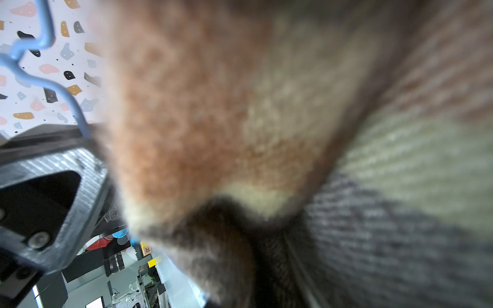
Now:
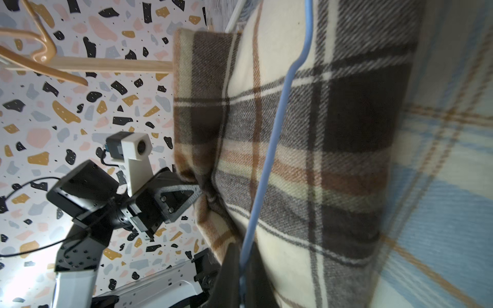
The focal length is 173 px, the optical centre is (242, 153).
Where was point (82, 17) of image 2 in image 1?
out of view
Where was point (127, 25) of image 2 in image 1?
out of view
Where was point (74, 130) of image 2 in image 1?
out of view
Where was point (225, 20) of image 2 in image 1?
out of view
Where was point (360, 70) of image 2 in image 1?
moved
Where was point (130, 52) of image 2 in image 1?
out of view
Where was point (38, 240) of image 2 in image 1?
out of view
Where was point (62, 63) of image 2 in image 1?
out of view
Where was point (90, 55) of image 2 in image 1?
out of view
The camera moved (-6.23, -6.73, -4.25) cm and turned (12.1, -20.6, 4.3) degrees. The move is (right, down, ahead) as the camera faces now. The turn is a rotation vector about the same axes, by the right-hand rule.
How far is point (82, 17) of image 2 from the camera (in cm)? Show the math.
In image 1: out of view, so can't triangulate
Estimated depth ≈ 49.0 cm
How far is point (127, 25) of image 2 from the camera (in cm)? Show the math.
In image 1: out of view, so can't triangulate
Estimated depth ≈ 53.0 cm
